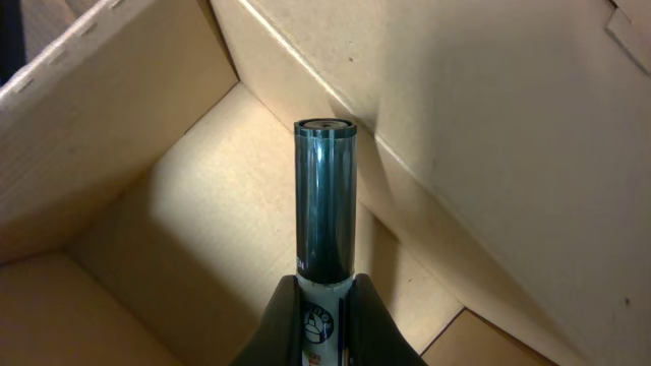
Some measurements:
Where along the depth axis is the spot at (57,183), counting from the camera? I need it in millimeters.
118
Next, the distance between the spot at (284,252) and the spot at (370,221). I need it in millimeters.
51
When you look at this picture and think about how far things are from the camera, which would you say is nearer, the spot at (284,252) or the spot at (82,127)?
spot at (82,127)
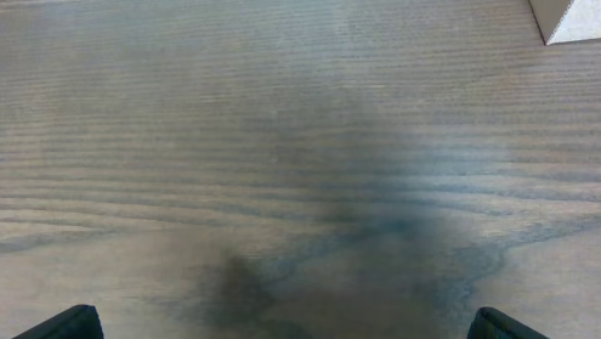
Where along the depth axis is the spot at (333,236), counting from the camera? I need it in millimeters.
184
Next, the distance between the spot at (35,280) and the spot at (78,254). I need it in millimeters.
25
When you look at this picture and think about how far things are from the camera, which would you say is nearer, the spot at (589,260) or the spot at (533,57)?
spot at (589,260)
